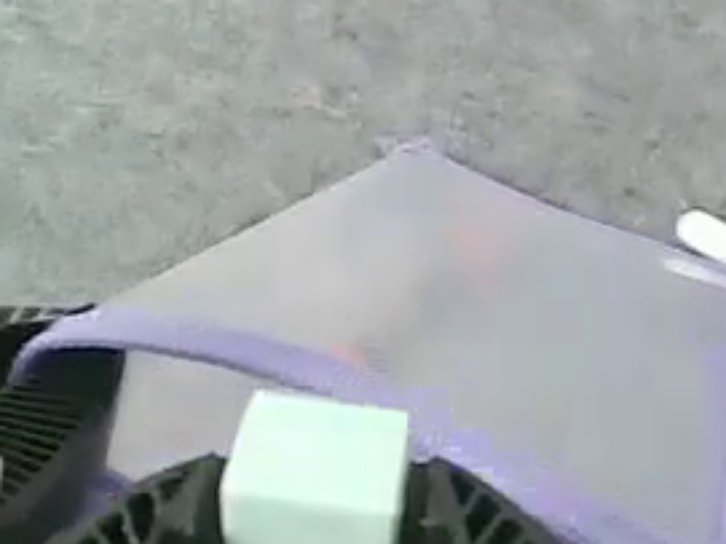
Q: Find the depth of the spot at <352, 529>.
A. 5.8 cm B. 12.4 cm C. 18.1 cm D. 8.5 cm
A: B.
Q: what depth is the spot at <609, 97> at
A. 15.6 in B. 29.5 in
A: A.
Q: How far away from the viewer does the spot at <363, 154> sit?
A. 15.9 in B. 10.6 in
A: A.
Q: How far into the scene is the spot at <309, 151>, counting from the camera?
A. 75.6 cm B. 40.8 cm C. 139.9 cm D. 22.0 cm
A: B.
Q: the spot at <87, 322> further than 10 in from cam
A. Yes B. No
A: B.
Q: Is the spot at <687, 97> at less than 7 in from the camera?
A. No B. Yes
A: A.
